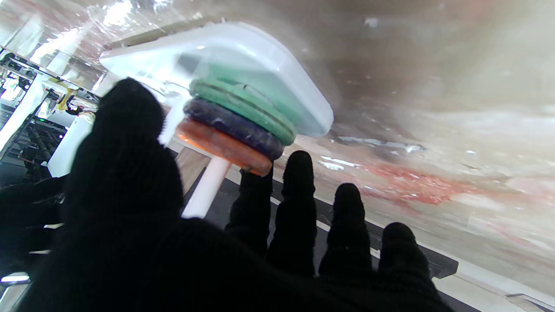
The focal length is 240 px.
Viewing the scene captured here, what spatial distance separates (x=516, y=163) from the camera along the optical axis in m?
0.101

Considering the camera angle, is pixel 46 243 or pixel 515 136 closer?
pixel 515 136

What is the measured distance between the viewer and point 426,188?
0.615 feet

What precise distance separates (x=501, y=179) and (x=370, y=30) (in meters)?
0.114

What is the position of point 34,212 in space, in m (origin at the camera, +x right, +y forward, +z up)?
(-0.280, 0.266, -0.069)

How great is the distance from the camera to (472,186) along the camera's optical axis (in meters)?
0.144

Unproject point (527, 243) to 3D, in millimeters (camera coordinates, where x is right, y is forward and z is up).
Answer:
(234, 218, -86)

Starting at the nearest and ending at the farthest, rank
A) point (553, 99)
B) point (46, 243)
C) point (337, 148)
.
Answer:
point (553, 99) < point (337, 148) < point (46, 243)

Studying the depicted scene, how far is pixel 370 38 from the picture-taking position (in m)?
0.071

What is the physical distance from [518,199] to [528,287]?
34.7cm

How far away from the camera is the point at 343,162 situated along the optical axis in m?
0.218

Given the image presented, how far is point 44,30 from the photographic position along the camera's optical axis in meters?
0.224

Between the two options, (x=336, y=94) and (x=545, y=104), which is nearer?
(x=545, y=104)

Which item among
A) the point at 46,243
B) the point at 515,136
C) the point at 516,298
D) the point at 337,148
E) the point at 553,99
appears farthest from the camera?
the point at 516,298

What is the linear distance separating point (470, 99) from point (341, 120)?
0.207 feet

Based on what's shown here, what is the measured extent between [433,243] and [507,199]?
0.327 metres

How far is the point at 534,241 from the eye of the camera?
202 mm

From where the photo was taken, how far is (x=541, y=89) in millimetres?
62

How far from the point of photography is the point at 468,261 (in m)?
0.387

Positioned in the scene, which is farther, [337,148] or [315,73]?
[337,148]

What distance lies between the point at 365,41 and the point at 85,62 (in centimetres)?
34.2

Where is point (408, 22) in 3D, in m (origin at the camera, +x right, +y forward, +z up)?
(0.033, 0.060, 0.033)

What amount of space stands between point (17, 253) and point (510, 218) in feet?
1.486
